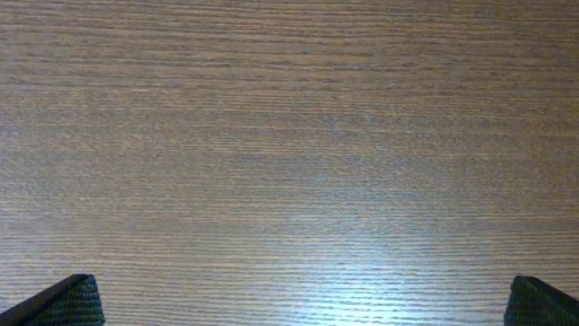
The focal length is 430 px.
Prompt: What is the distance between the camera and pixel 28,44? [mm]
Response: I'd say 232 mm.

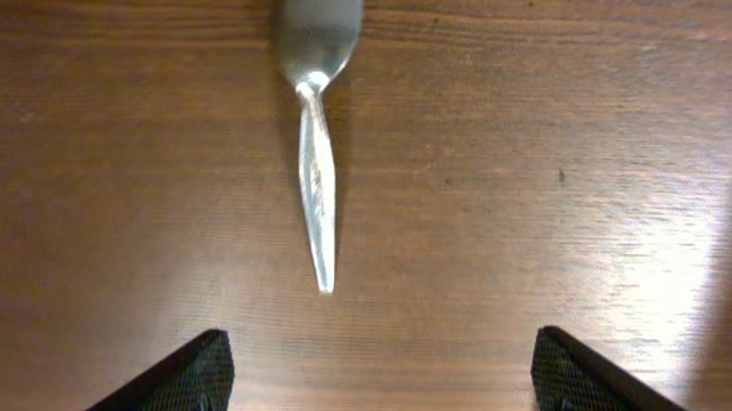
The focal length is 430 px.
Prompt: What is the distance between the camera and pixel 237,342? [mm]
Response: I'd say 209 mm.

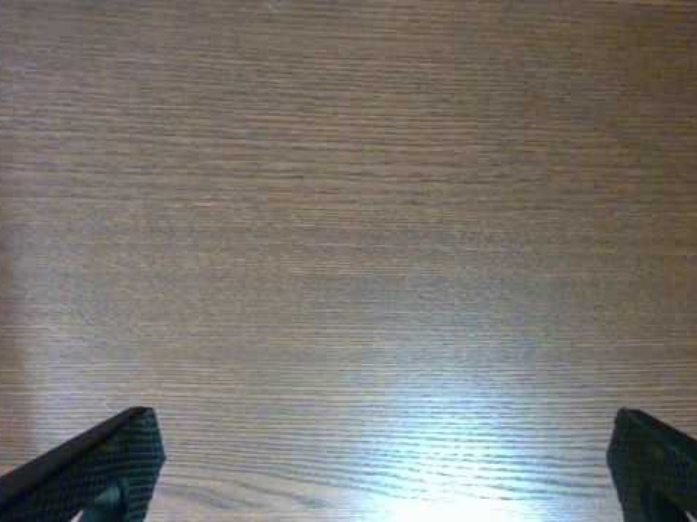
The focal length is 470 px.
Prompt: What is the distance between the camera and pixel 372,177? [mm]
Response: I'd say 241 mm.

